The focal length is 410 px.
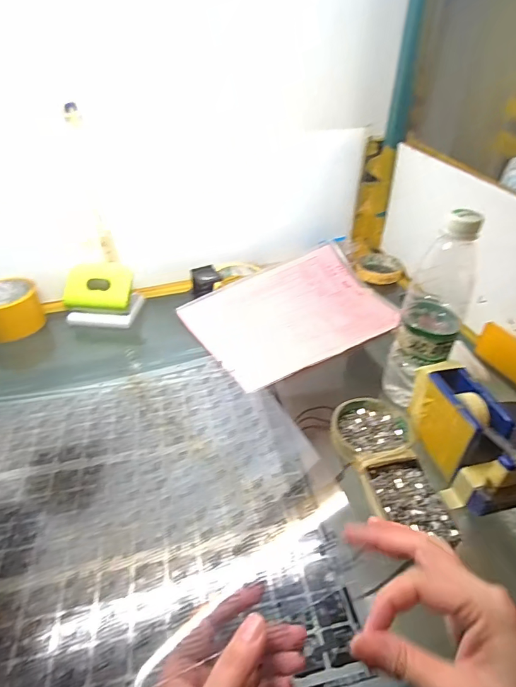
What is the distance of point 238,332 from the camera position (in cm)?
62.4

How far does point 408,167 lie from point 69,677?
2.534 feet

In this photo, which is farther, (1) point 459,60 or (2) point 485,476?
(1) point 459,60

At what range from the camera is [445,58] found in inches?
30.54

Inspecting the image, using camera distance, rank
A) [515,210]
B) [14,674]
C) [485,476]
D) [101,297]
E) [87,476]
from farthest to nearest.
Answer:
[101,297], [515,210], [87,476], [485,476], [14,674]

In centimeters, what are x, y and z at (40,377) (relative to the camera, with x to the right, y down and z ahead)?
(-39.4, 6.1, 75.2)

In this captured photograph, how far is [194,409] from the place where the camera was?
49.2cm

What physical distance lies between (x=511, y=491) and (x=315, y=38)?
2.679 ft

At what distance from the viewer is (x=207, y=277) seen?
669 mm

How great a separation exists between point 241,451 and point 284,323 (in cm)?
28.3

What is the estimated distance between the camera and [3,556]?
35.6 centimetres

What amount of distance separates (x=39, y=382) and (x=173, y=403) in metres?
0.39

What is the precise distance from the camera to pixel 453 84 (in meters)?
0.78

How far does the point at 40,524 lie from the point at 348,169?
2.386 ft

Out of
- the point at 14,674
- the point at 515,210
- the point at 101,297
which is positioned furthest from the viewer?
the point at 101,297

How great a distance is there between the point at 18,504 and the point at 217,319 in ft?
1.15

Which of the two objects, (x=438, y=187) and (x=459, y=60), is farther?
(x=459, y=60)

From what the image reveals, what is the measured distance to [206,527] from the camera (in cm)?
33.5

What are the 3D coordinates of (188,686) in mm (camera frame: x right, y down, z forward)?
(-42, 207, 249)

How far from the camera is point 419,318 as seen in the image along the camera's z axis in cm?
49.7

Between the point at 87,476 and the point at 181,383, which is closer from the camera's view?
the point at 87,476

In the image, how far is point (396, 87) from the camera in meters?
0.69

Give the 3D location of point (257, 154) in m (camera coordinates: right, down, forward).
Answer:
(-0.001, -0.364, 0.796)
